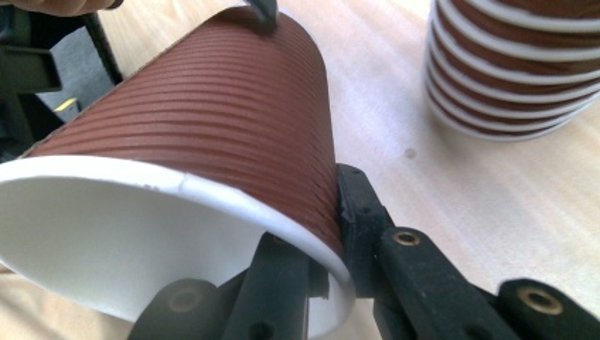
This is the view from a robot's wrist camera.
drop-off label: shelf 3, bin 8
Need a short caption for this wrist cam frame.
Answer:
Gripper holding a brown ribbed cup
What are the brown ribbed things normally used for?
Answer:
Holding hot drinks
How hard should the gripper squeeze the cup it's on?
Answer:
Grip it lightly, since paper walls crush easily.
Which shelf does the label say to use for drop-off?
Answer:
The label says shelf 3.
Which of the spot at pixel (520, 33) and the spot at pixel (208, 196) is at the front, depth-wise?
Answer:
The spot at pixel (208, 196).
